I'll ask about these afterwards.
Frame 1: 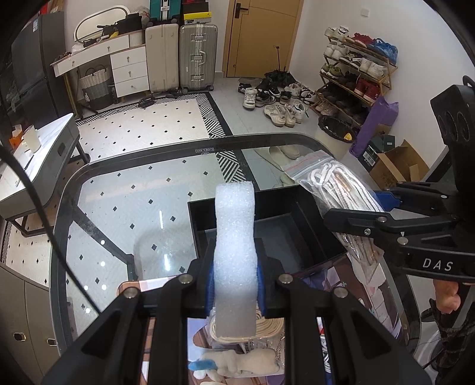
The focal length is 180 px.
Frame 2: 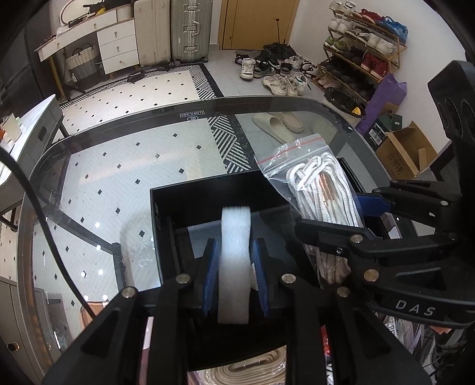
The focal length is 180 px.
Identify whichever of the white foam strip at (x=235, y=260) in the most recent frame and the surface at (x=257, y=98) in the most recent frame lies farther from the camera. the surface at (x=257, y=98) in the most recent frame
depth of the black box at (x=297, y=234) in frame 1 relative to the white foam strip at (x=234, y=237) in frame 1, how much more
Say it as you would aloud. eighteen centimetres
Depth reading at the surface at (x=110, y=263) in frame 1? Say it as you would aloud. sixty centimetres
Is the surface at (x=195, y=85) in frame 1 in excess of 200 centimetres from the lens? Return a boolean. false
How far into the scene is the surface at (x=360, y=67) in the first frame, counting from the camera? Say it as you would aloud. eighty-eight centimetres
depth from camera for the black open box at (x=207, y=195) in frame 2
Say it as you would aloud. fifteen centimetres
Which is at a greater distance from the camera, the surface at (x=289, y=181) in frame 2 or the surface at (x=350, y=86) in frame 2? the surface at (x=350, y=86) in frame 2
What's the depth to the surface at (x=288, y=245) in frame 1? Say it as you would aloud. twenty-seven centimetres
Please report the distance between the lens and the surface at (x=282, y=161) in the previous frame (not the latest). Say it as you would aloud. one hundred three centimetres
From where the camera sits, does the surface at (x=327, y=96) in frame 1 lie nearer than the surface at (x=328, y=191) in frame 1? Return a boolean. false
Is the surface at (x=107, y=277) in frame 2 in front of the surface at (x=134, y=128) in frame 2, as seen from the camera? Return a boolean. true
